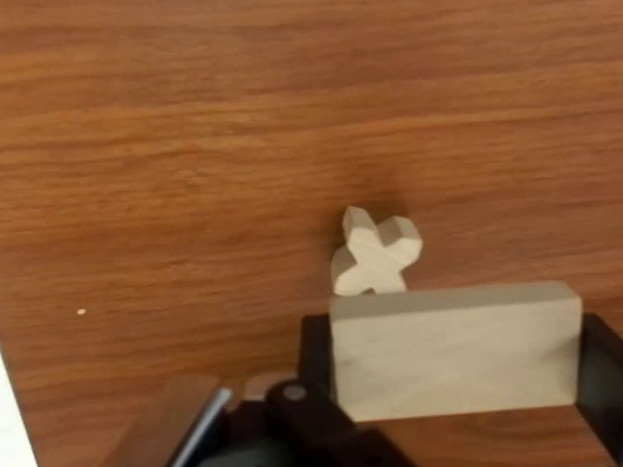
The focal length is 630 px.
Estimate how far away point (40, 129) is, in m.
0.204
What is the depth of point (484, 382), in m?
0.147
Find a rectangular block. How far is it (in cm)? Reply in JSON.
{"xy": [457, 353], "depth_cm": 14.4}
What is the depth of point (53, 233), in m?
0.218
